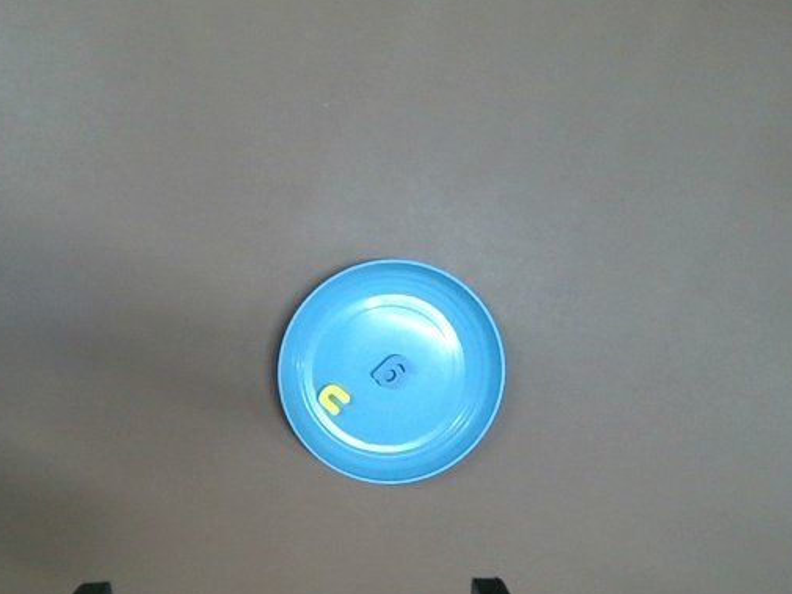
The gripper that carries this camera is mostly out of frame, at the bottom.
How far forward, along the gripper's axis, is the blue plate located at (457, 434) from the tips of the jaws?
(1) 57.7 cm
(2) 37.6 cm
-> (2)
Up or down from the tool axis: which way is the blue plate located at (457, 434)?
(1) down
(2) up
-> (1)
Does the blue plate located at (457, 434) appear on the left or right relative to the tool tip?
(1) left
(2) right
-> (2)
